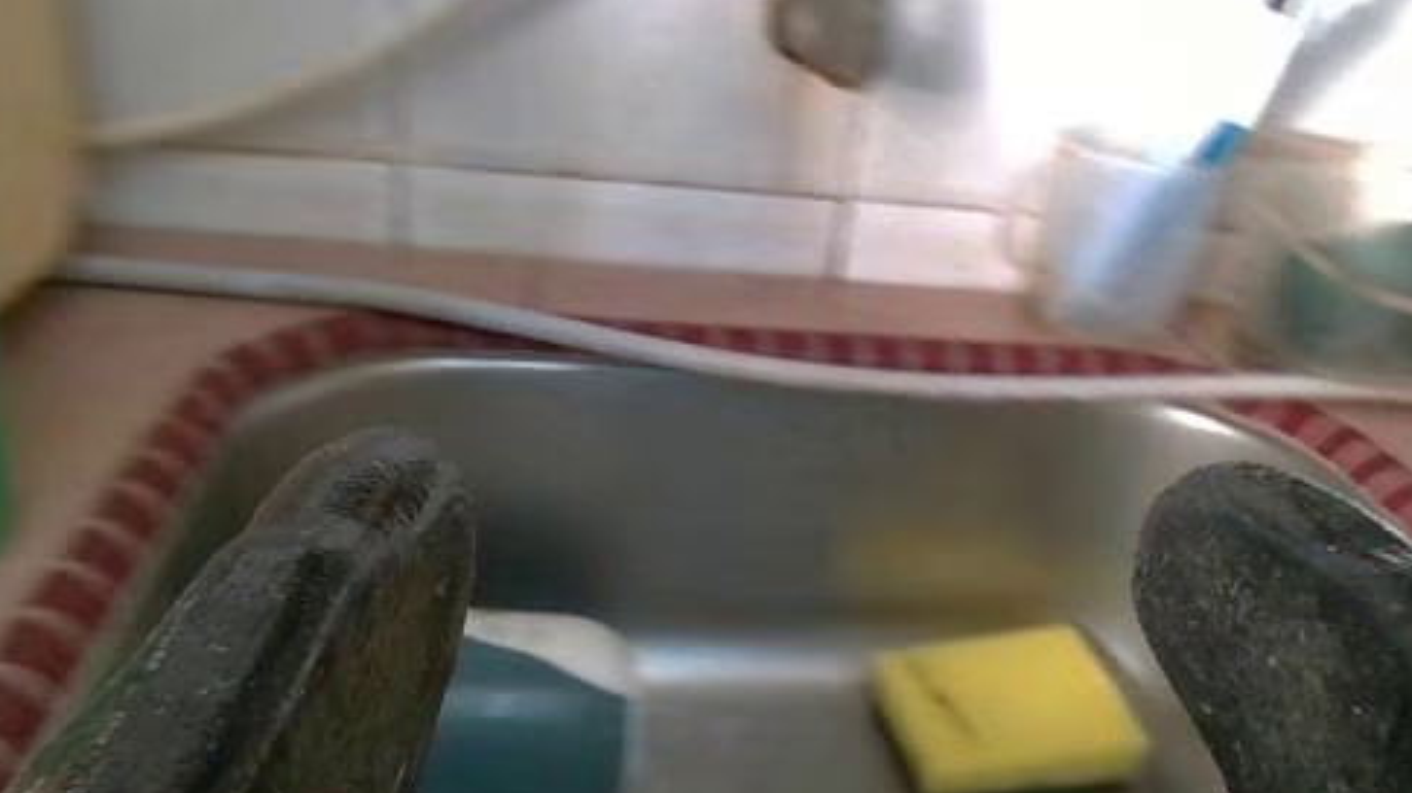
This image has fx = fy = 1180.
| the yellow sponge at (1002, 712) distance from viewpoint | 470 millimetres |
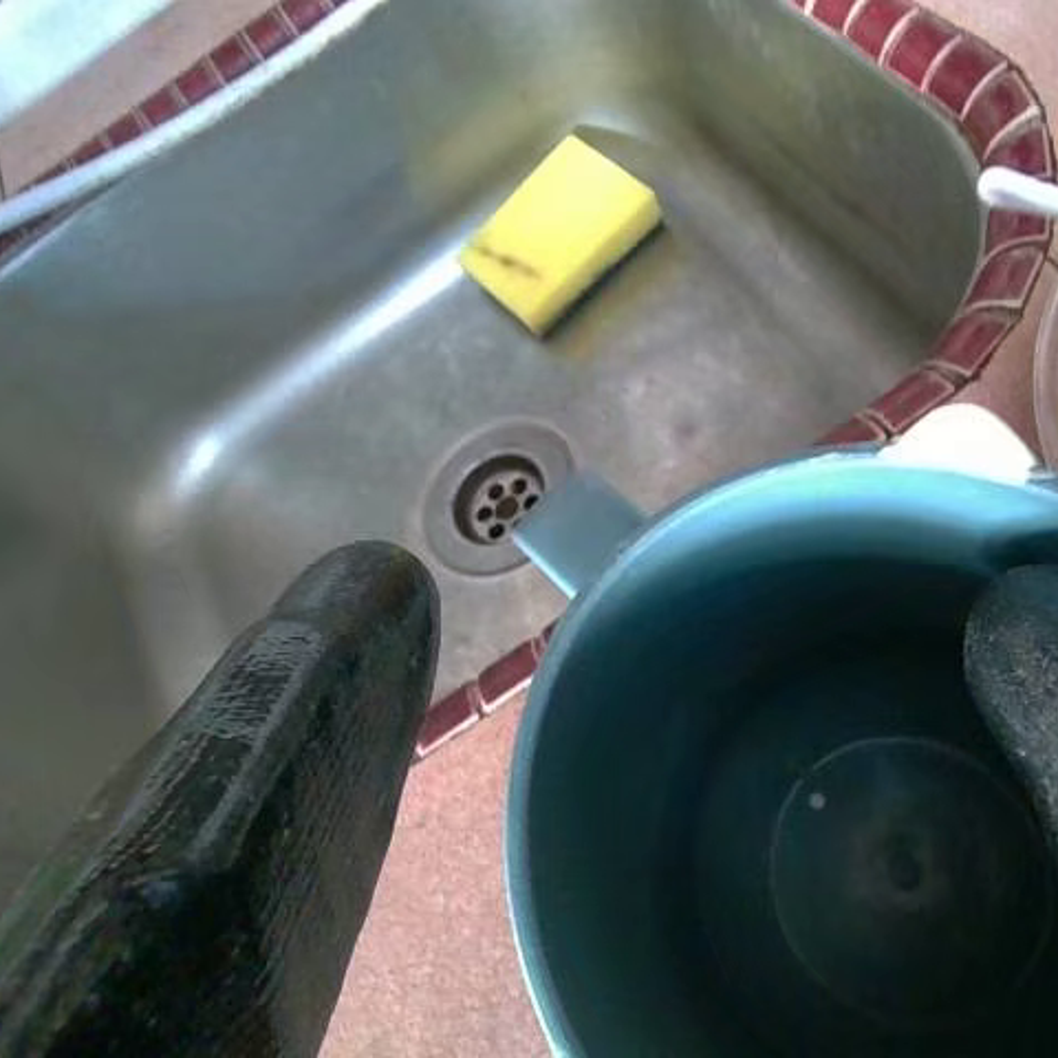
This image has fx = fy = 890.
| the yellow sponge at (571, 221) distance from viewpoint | 456 millimetres |
